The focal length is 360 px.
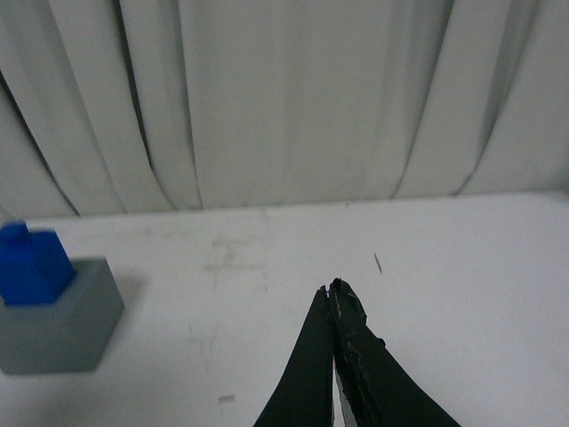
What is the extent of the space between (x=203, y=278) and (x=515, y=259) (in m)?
0.433

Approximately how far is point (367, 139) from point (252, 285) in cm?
27.9

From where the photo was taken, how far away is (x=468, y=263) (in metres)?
0.485

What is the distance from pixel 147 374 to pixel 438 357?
0.975ft

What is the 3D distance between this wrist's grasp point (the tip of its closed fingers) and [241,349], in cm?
30.3

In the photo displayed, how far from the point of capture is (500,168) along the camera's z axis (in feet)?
1.953

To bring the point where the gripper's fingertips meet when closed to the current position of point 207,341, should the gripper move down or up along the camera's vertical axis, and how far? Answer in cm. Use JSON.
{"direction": "down", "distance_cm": 11.2}

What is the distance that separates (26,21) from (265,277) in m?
0.421

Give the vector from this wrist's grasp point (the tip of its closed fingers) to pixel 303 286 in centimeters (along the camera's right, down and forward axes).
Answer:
(1.6, 6.6, 35.4)

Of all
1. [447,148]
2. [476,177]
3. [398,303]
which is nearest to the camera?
[398,303]

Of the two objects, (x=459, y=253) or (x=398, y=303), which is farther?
(x=459, y=253)

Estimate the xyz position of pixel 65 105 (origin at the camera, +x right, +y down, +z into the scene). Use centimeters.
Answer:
(-29.9, -15.3, 47.7)

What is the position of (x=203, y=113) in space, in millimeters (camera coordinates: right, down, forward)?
(-114, -145, 491)

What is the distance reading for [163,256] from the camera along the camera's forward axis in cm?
51.3

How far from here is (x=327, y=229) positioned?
1.850 feet

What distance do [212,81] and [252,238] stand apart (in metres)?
0.231

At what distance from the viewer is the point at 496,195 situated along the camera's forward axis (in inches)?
25.27

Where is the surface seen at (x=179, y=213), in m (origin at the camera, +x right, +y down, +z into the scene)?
(-0.182, -0.007, 0.610)

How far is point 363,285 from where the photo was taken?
45.6 cm

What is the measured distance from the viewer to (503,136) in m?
0.551

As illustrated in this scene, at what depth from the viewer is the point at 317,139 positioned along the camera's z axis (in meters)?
0.536

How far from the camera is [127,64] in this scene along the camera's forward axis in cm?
45.3

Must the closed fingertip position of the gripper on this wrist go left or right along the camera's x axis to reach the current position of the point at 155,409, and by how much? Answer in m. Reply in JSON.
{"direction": "left", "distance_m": 0.126}

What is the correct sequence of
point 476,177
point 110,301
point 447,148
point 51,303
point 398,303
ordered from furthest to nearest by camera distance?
point 476,177
point 447,148
point 398,303
point 110,301
point 51,303

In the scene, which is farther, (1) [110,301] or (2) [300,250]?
(2) [300,250]

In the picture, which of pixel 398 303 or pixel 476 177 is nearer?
pixel 398 303
